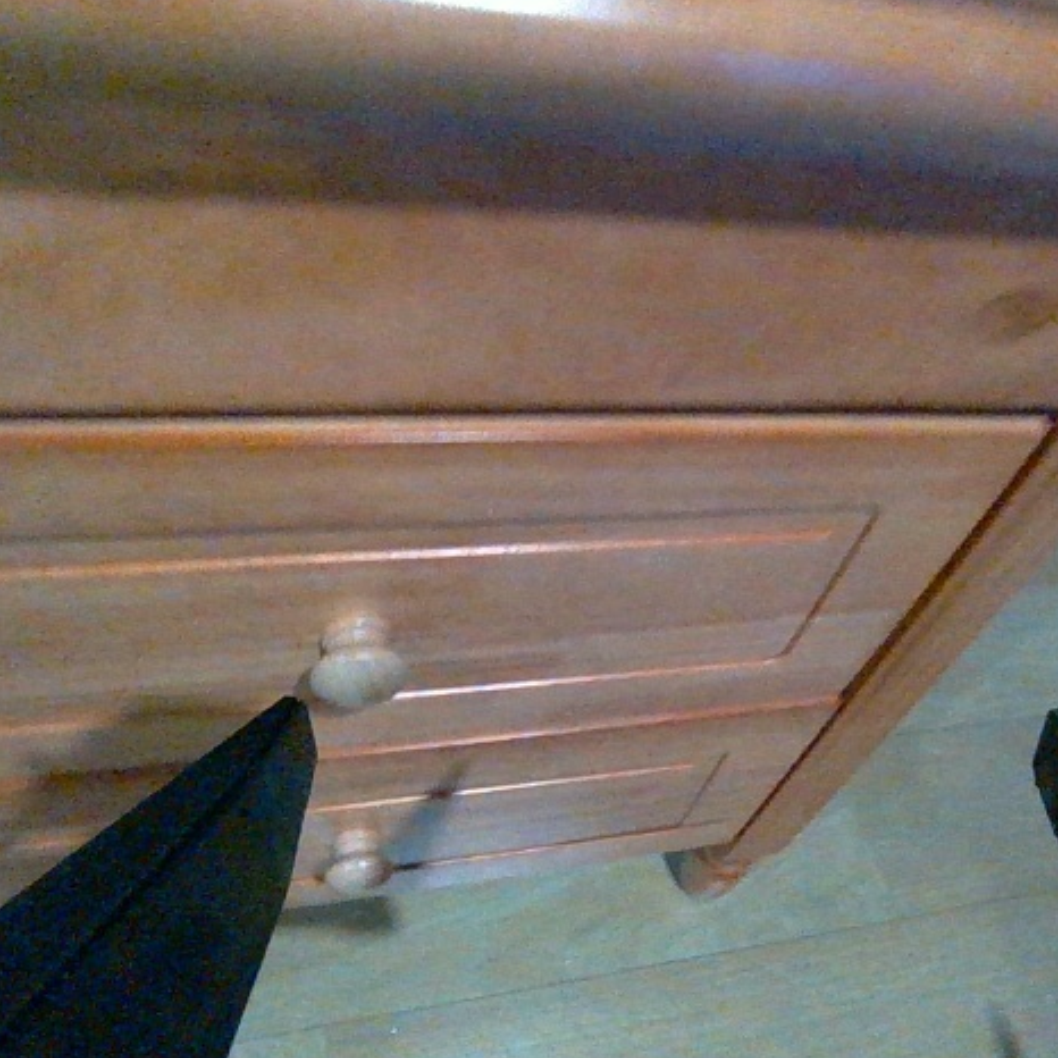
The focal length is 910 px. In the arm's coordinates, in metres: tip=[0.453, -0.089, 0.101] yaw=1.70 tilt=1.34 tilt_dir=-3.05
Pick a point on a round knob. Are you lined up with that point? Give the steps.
Round knob: pixel (357, 664)
Spot straight below the gripper: below the picture
Error right in the picture: about -0.047 m
Error up in the picture: about 0.078 m
Picture right, in the arm's axes = (cos(yaw), sin(yaw)) = (cos(1.70), sin(1.70)) = (-0.129, 0.992)
Picture up, in the arm's axes = (-sin(yaw), cos(yaw)) = (-0.992, -0.129)
Move = error right * picture right + error up * picture up = -0.047 * (-0.129, 0.992) + 0.078 * (-0.992, -0.129) = (-0.071, -0.057) m
Goal = tip + move = (0.453, -0.089) + (-0.071, -0.057) = (0.382, -0.146) m
Distance to move = sqrt((-0.071)^2 + (-0.057)^2) = 0.091 m
Lined up (within 0.02 m)? 0.091 >= 0.02, so no
